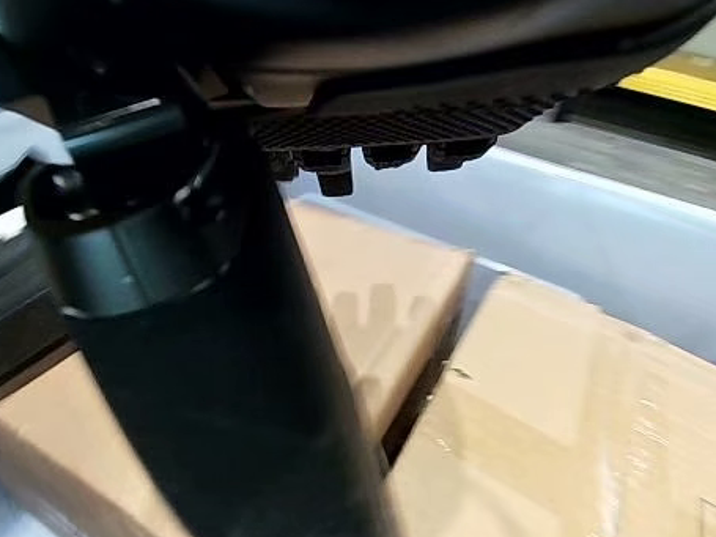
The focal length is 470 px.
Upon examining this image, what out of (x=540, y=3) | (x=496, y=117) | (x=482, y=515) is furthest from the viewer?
(x=482, y=515)

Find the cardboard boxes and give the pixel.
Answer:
[594,466]

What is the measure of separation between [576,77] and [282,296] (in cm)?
4.8

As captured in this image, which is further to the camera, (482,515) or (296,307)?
(482,515)

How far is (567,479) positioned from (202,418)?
20.1 cm

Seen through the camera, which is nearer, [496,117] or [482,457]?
[496,117]

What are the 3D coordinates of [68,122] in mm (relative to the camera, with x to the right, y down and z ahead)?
(-34, -17, 55)

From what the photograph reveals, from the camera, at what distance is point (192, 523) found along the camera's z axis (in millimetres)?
67

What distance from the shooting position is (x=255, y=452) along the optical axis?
6.3cm

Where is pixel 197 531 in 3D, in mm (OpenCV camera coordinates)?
(-23, 37, 68)

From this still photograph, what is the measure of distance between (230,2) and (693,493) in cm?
25.9

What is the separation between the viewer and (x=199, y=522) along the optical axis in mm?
66

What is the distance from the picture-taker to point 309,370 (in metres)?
0.06

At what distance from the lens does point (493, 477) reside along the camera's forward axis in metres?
0.21

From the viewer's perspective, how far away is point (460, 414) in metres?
0.23

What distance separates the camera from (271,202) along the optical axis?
0.210ft

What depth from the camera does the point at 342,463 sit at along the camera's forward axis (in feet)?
0.22

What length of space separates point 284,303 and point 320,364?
1.0cm
